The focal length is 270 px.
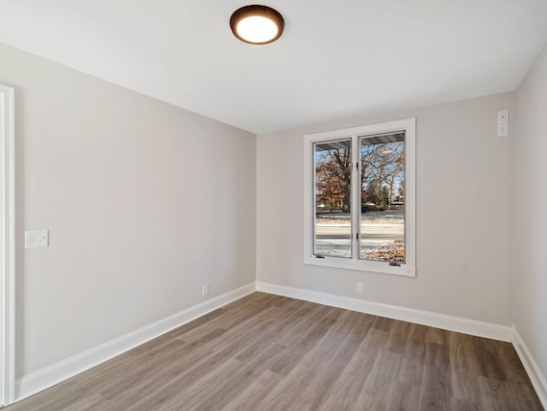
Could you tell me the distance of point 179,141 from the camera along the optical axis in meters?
3.12

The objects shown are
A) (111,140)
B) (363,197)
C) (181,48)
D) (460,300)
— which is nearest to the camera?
(181,48)

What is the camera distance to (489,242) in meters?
2.81

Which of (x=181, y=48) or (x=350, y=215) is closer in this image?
(x=181, y=48)

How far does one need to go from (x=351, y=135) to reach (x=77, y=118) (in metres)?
2.97

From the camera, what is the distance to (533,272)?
2198 millimetres

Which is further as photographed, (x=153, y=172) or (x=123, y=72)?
(x=153, y=172)

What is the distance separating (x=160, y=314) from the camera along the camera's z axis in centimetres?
292

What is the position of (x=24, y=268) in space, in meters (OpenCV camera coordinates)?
(-1.82, 0.46, 1.97)

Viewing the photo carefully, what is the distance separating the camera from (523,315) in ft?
7.96

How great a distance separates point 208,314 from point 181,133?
2.24 metres

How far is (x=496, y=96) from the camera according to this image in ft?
9.10

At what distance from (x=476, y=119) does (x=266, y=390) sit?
3.26 m

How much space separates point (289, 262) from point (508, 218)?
8.50 ft

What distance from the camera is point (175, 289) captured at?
3084 mm

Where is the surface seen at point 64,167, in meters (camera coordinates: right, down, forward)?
(-1.68, -0.30, 2.19)

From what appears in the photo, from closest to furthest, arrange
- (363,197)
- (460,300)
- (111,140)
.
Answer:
(111,140) < (460,300) < (363,197)

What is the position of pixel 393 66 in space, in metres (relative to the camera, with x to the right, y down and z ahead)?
(0.99, -1.14, 2.25)

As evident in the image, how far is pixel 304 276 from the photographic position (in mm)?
3948

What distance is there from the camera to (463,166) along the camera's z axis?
293 centimetres

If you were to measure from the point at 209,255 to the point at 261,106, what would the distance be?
6.45ft

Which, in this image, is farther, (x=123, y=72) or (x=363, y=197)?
(x=363, y=197)

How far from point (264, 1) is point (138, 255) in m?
2.42
